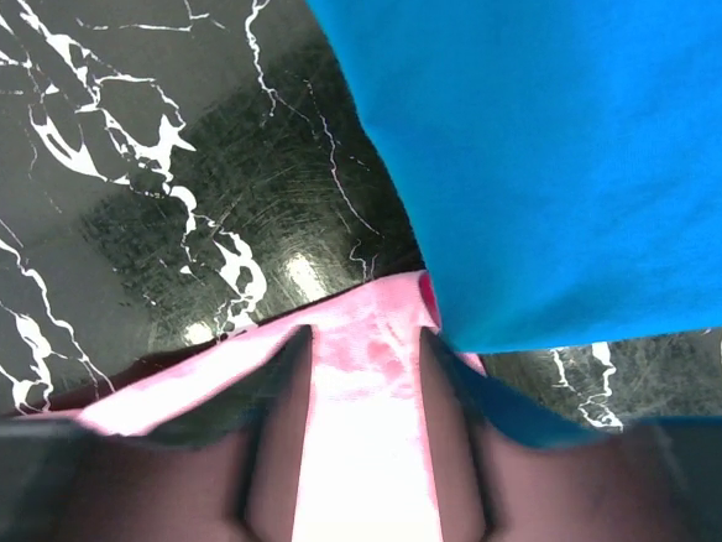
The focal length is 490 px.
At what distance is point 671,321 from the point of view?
122mm

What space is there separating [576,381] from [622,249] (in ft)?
0.242

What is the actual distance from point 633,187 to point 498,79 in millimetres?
40

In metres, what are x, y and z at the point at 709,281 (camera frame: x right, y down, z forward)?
(0.084, 0.003, 0.115)

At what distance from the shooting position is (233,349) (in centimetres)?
19.0

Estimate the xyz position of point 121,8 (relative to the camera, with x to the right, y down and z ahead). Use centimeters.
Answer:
(-7.5, -8.2, 15.1)

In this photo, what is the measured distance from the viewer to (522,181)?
0.388 ft

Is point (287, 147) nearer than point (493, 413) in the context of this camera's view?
No

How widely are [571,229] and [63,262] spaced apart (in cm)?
18.5

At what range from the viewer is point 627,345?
0.542 feet

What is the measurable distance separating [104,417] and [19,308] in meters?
0.058

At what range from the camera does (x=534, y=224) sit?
122mm

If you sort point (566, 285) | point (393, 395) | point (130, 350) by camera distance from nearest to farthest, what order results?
point (566, 285) < point (393, 395) < point (130, 350)

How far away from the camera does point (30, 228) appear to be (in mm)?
189

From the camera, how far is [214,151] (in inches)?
6.45

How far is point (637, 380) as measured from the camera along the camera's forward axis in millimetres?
170

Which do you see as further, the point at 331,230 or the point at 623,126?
the point at 331,230
